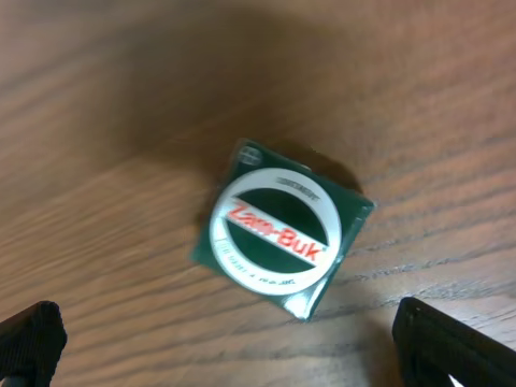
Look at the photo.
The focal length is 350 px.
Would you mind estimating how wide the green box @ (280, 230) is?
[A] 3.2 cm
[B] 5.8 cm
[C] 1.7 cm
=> B
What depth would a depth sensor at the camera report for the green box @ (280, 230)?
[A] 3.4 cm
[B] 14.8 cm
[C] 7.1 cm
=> B
